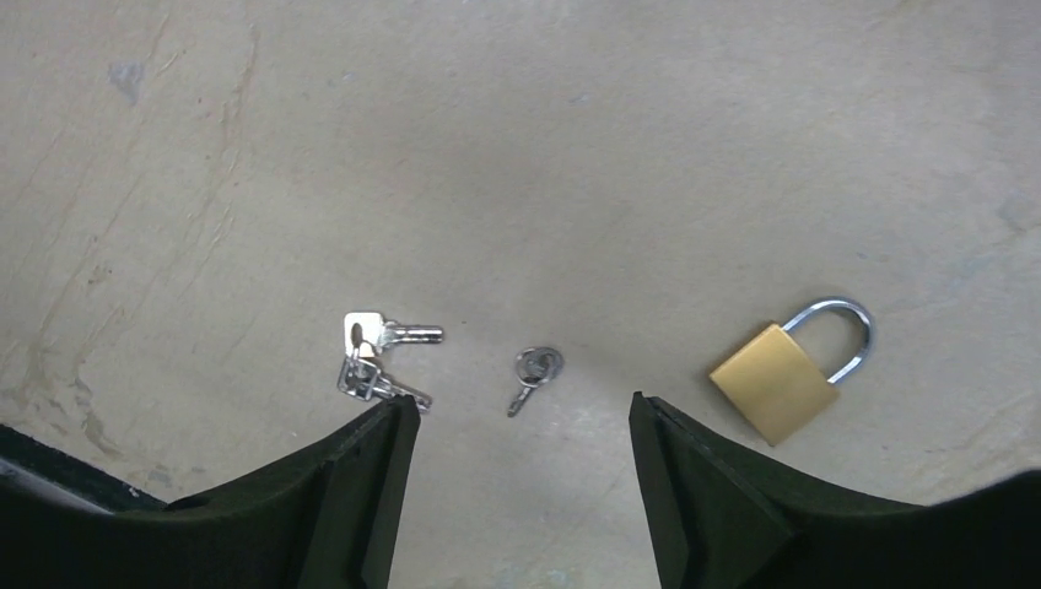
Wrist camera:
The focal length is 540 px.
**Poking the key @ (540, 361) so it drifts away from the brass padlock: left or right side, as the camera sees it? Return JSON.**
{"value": "right"}

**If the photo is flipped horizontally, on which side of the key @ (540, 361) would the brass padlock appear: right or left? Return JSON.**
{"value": "left"}

